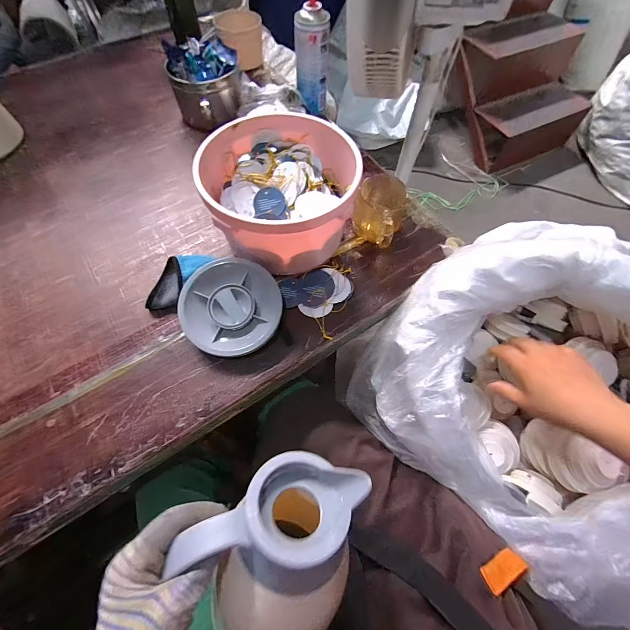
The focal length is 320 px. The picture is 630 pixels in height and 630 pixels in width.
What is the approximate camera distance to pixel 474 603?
1.070 feet

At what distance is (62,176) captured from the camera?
1.942 feet

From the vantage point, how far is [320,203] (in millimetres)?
491

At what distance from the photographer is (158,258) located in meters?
0.52

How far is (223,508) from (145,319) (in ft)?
0.98

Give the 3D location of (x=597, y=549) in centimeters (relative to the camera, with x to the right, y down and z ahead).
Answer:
(30.5, 25.4, 34.9)

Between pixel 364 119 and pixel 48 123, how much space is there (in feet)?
4.39

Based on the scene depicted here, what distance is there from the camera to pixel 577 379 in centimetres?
33.8

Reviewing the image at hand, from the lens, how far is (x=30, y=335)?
0.45 metres

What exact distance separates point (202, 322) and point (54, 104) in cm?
65.4

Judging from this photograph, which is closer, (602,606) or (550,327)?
(602,606)

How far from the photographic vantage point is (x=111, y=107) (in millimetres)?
689

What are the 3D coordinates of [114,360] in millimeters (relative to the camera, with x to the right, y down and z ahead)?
(-271, 61, 437)

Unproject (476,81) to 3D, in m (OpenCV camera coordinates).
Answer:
(0.805, -1.162, 1.611)

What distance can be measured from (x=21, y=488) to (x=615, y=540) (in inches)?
25.75

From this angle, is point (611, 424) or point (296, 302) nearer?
point (611, 424)

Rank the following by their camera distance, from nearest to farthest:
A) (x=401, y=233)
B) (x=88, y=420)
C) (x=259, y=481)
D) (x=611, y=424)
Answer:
(x=259, y=481) → (x=611, y=424) → (x=88, y=420) → (x=401, y=233)

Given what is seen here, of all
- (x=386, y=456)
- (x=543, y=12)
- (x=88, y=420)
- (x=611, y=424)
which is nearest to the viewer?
(x=611, y=424)

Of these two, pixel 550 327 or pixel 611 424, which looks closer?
pixel 611 424

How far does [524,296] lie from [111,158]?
0.75 m

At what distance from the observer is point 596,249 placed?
37.1 cm

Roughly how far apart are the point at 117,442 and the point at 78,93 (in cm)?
76.1

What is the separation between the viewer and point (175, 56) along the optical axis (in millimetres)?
575
